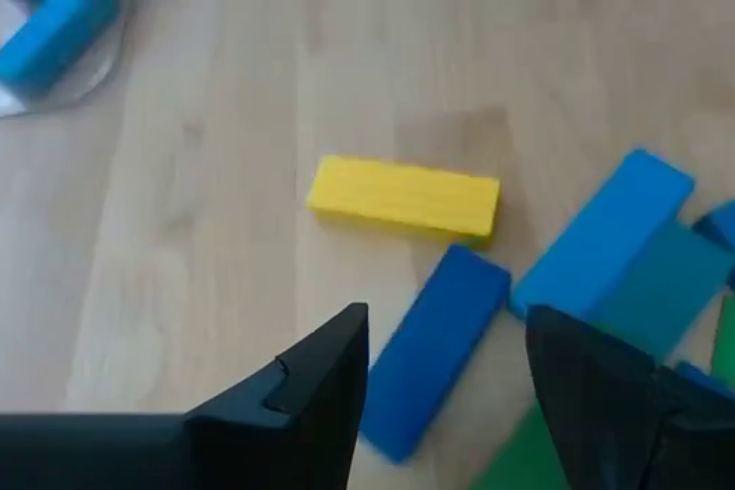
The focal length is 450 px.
* **alignment offset from the tool axis to the yellow block at <403, 197>:** 11 millimetres left and 17 millimetres up.
* **tip-to-blue block at <431, 345> offset:** 2 millimetres left, 24 millimetres down and 33 millimetres forward.
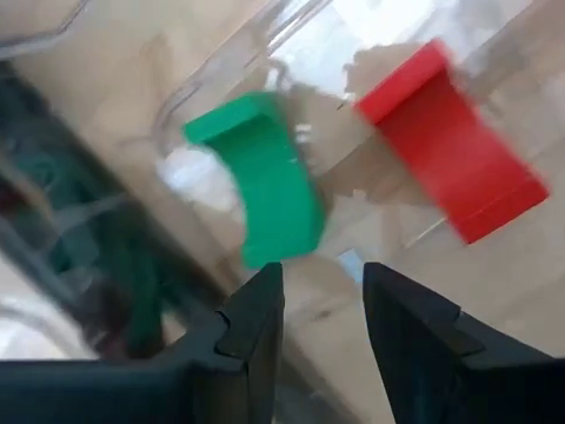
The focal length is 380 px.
* **alignment offset from the tool axis to the green arch block at <267, 190>:** 16 millimetres left and 14 millimetres up.
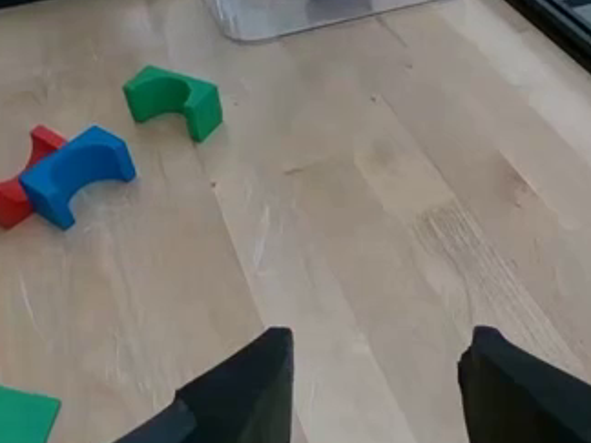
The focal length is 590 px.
* **alignment offset from the tool axis to the green arch at <176, 97>:** 119 millimetres left and 7 millimetres up.
